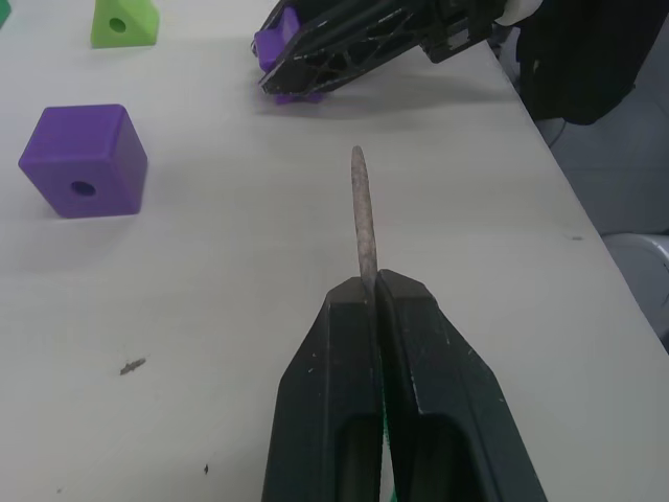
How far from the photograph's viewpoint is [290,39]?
0.173m

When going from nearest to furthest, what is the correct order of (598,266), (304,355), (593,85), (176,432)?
(304,355) → (176,432) → (598,266) → (593,85)

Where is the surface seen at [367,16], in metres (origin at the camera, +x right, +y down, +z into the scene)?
(0.013, -0.090, 0.158)

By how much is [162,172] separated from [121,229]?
0.031m

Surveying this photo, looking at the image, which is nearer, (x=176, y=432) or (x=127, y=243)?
(x=176, y=432)

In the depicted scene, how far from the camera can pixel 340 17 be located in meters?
0.160

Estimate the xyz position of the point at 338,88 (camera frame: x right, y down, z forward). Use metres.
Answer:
(0.002, -0.080, 0.204)

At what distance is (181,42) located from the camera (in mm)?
225

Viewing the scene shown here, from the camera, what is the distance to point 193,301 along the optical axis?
0.448 feet

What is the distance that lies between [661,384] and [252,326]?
0.128 m

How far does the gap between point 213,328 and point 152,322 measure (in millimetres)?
20

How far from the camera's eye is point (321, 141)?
18.2 cm

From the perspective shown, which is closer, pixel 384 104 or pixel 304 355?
pixel 304 355

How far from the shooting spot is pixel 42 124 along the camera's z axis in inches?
5.53

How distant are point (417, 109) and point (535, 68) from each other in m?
0.967

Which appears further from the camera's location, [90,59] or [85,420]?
[90,59]

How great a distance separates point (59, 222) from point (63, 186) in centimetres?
2.1

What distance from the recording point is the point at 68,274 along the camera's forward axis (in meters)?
0.142

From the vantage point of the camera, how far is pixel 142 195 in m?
0.163

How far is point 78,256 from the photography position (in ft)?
0.479

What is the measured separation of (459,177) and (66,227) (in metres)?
0.156

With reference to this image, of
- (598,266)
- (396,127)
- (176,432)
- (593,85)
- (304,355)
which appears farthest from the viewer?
(593,85)

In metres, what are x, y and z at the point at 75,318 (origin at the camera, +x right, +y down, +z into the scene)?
(-0.084, 0.022, 0.132)
